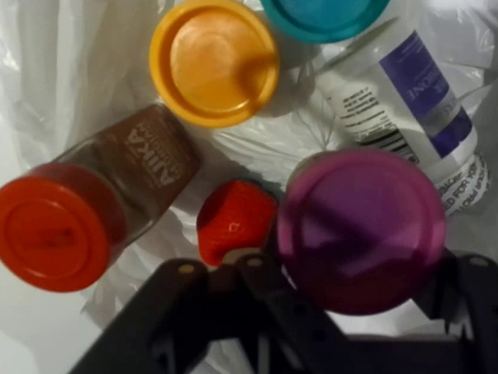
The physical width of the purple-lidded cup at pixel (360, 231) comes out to 5.1 centimeters.
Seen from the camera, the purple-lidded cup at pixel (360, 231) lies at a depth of 13.2 centimeters.
